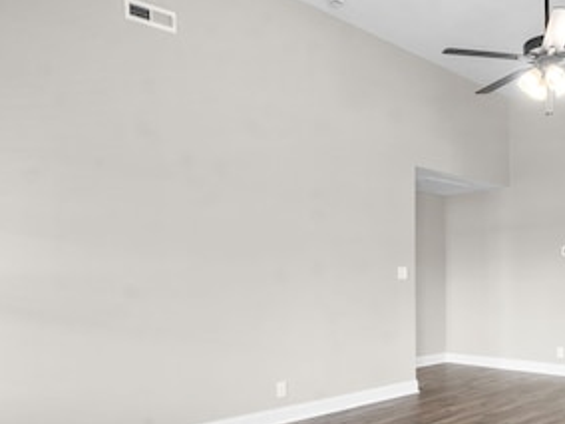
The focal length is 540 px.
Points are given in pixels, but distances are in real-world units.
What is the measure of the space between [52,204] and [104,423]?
4.86 feet

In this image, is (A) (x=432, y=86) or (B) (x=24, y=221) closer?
(B) (x=24, y=221)

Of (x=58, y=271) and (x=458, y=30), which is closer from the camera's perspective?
(x=58, y=271)

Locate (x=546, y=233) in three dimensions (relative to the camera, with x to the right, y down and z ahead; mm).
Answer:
(3403, 259, 6485)

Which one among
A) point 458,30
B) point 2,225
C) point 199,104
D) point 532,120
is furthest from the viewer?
point 532,120

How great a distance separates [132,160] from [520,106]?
5.04 m

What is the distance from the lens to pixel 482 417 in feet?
14.5

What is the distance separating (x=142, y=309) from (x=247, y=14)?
2555mm

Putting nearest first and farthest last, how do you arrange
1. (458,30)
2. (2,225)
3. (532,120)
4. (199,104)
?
(2,225) < (199,104) < (458,30) < (532,120)

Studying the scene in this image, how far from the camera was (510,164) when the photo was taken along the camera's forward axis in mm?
6986

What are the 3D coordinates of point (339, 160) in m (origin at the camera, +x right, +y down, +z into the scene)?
(0.59, -0.48, 5.31)

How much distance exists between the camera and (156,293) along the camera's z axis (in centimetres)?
421

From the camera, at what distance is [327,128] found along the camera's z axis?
17.3 feet

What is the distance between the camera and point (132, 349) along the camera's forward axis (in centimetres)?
406

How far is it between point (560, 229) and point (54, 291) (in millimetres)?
5502

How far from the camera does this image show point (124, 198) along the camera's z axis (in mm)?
4192

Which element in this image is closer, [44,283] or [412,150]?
[44,283]

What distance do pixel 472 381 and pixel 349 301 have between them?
210cm

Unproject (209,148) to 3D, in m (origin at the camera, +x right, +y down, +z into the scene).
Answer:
(-0.50, -0.47, 4.61)

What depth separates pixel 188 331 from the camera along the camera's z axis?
14.1 ft

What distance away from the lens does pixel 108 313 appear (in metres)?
4.01

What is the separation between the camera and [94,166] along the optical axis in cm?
411

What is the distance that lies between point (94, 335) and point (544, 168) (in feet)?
18.0
